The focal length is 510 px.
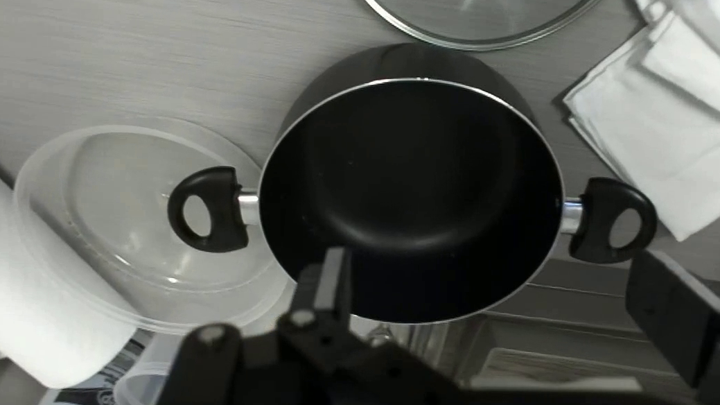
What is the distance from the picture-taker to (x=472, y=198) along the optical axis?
1.639ft

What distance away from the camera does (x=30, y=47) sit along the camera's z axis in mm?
457

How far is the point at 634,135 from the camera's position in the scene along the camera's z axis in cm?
45.1

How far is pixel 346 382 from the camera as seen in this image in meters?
0.093

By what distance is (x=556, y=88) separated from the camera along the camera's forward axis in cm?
44.0

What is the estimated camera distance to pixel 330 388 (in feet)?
0.325

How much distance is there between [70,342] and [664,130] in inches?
24.85

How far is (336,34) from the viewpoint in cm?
42.8

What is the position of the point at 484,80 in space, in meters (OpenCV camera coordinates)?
(0.091, -0.089, 0.367)

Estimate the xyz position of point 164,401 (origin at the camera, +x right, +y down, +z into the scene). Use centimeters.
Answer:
(-3.4, 3.5, 9.2)

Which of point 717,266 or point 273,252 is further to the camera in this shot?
point 717,266

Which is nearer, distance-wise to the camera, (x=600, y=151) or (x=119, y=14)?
(x=119, y=14)

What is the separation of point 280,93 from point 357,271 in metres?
0.186

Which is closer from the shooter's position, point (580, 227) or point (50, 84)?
point (580, 227)

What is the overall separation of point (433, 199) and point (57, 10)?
1.188 feet

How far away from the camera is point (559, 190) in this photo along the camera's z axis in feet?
1.277

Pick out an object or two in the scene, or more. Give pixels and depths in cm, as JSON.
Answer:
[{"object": "lid", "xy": [468, 5], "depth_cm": 40.5}, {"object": "pot", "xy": [413, 180], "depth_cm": 49.7}]

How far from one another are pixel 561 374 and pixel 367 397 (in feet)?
1.492
